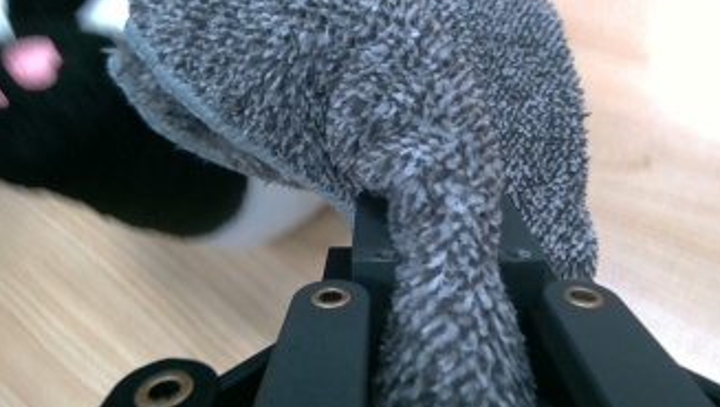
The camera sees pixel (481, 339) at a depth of 0.07 m.
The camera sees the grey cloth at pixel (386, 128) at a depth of 0.09 m.
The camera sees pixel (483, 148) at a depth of 0.09 m.
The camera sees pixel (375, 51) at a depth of 0.09 m.
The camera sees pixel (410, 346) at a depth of 0.07 m.
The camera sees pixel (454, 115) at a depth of 0.09 m.
